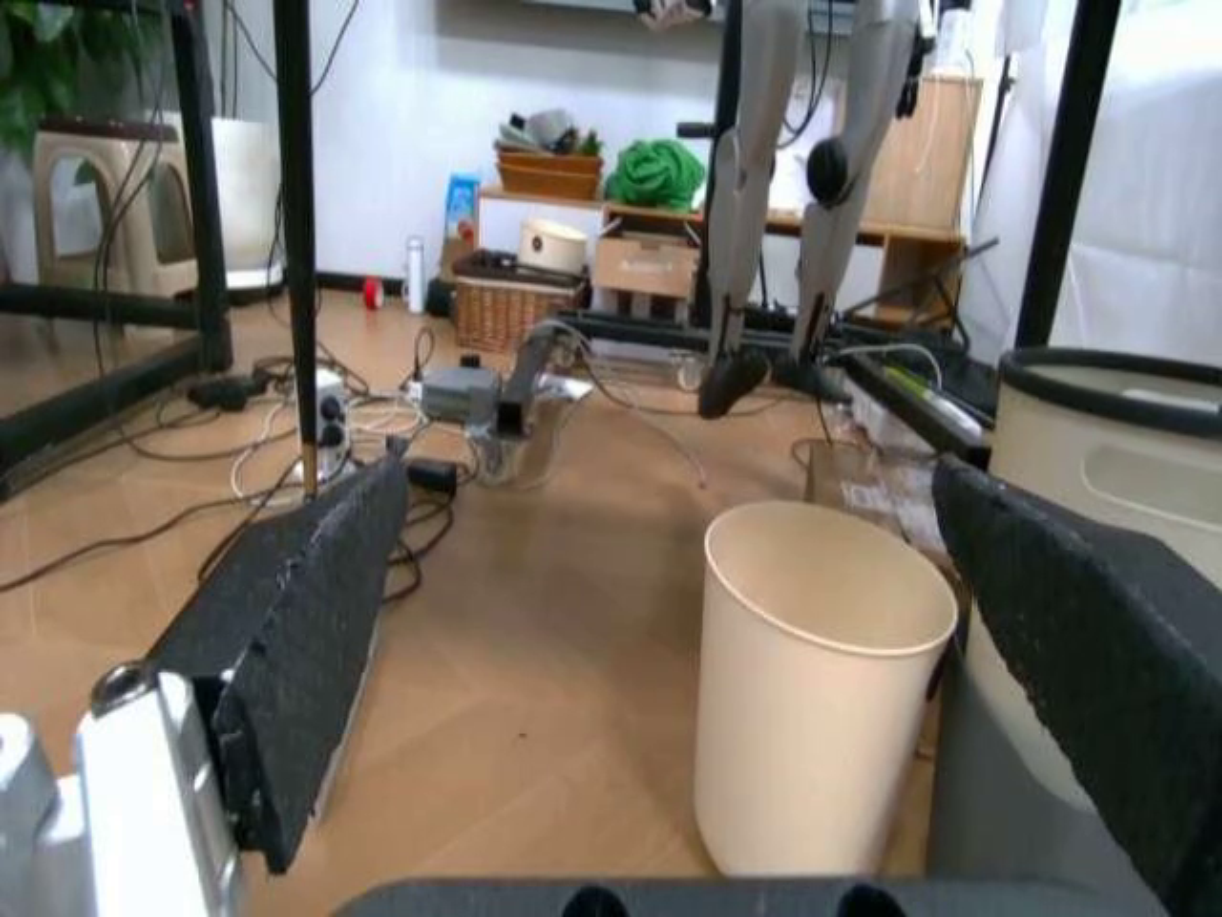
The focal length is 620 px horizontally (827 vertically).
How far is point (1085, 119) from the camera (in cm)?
84.9
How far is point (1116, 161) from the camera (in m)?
1.56
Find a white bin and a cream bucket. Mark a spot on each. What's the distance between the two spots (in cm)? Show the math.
White bin: at (1098, 447), depth ≈ 37.4 cm
Cream bucket: at (812, 679), depth ≈ 49.2 cm
Offset across the image ≈ 19.2 cm
Depth offset = 49.2 - 37.4 = 11.8 cm
Straight-line distance = sqrt(offset across the image^2 + depth offset^2) = sqrt(19.2^2 + 11.8^2) = 22.5 cm
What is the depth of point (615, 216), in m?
2.27
